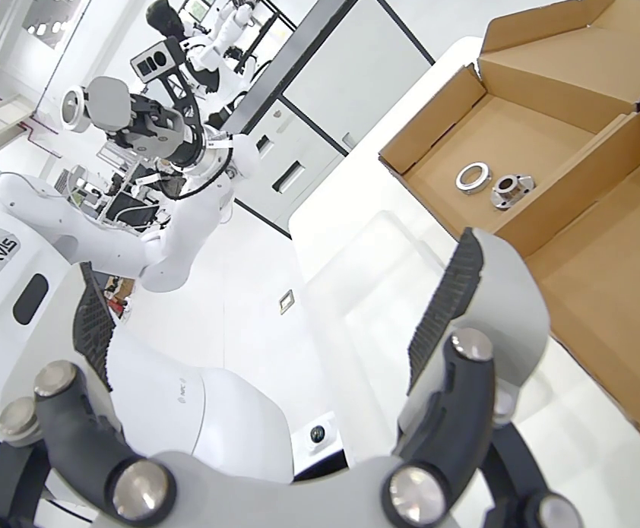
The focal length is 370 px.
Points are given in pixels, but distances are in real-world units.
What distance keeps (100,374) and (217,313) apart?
279.0 cm

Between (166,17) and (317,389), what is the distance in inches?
73.87

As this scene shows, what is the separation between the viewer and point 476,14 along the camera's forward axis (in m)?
2.16

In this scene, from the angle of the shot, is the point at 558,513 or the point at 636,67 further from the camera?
the point at 636,67

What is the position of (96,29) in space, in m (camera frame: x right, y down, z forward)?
(-2.915, -3.043, 4.206)

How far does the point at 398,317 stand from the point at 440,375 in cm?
49.4

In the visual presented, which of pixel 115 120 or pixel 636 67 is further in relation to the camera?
pixel 636 67

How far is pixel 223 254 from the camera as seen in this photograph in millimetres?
3280

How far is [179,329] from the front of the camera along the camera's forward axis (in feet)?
10.09

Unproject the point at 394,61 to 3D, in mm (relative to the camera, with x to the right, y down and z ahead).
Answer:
(211, -591, 1037)

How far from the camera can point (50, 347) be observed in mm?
83

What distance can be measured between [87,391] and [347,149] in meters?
1.11

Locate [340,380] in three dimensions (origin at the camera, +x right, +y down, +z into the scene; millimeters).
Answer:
(23, 165, 530)

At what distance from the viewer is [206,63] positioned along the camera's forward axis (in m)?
1.60

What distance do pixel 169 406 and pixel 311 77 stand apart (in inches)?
34.73

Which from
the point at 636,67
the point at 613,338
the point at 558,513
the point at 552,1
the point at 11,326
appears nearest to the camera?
the point at 558,513

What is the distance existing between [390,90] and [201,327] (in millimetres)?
2341

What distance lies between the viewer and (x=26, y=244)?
1.205ft

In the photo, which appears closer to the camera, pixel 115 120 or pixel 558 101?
pixel 115 120

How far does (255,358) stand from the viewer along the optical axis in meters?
2.09

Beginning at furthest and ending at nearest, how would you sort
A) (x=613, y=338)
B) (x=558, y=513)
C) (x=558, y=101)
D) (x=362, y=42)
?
(x=362, y=42) > (x=558, y=101) > (x=613, y=338) > (x=558, y=513)

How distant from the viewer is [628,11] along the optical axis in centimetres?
56.9

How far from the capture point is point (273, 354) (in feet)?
6.52
